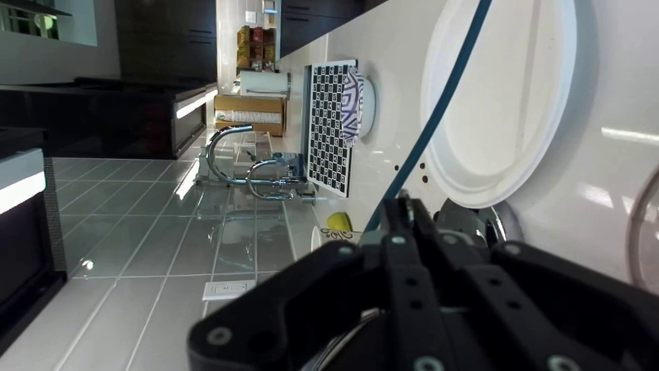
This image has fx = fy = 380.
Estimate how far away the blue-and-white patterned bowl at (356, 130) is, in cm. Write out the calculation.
Actual span: about 12.0 cm
Edges: (357, 140), (358, 72)
Span in pixels = sqrt((358 - 357)^2 + (140 - 72)^2) = 68 px
Depth = focal length * actual span / span in pixels = 380 * 12.0 / 68 = 67.1 cm
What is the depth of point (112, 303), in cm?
76.6
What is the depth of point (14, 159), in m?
0.635
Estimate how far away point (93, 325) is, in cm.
69.6
